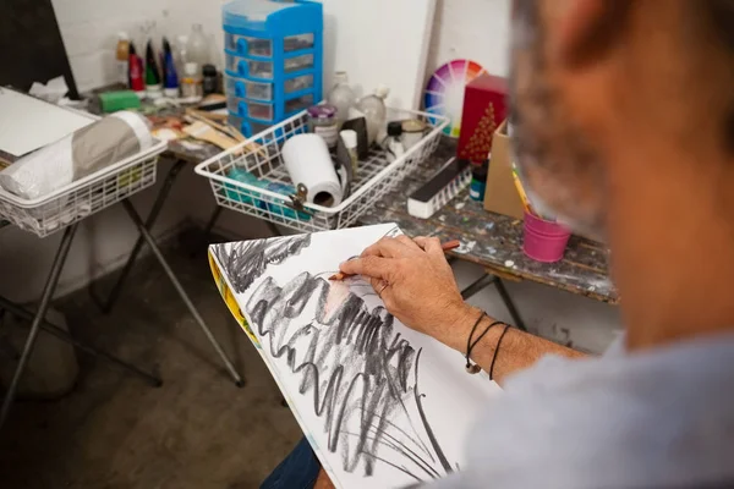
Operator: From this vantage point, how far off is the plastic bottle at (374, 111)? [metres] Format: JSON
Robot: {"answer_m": 1.65}
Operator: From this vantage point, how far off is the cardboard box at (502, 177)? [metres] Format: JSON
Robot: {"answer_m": 1.43}
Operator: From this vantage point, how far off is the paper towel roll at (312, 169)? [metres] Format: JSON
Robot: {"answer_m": 1.43}
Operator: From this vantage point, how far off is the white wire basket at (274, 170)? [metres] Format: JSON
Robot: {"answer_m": 1.60}
